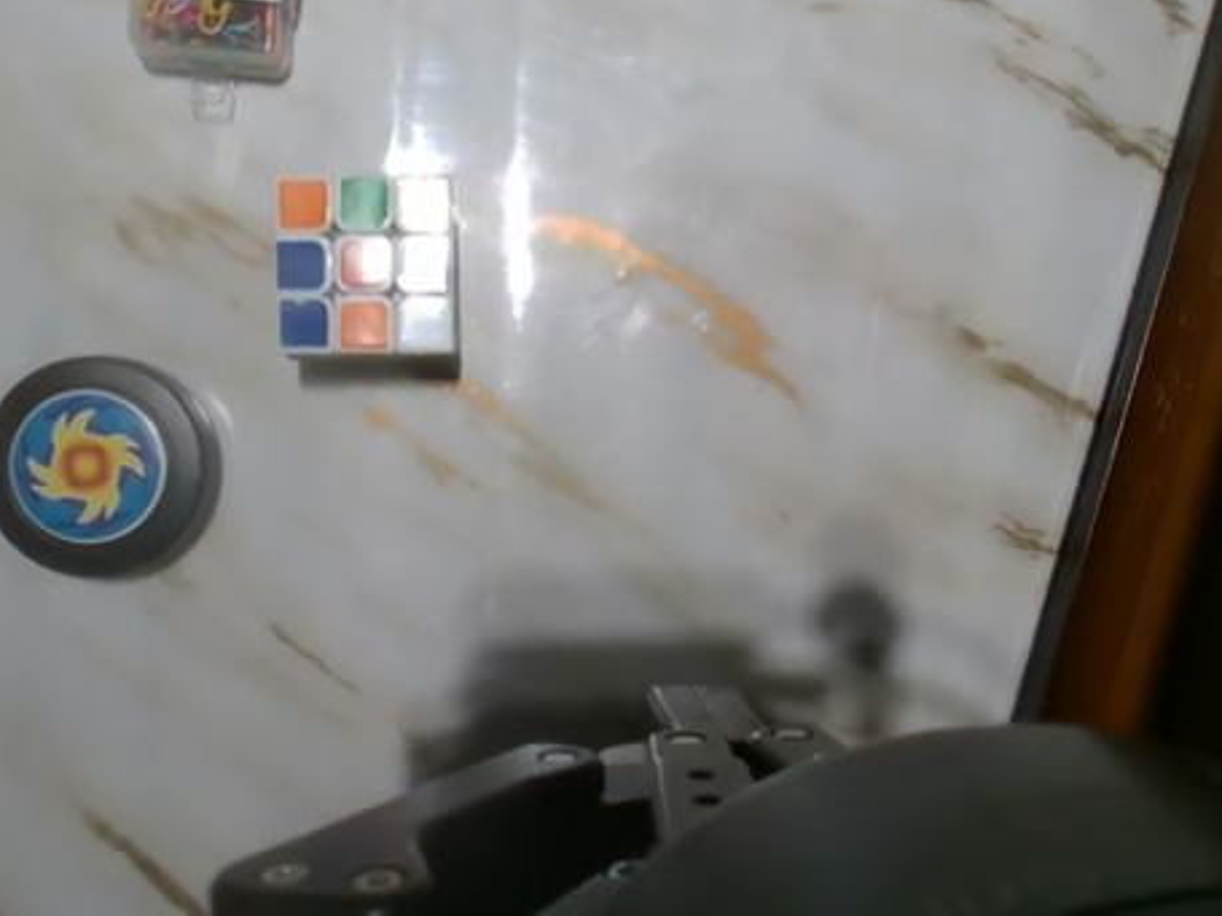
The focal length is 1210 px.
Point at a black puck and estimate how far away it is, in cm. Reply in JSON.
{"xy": [103, 441], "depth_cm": 39.8}
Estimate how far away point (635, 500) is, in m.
0.426
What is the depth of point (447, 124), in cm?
42.4
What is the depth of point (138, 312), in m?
0.426
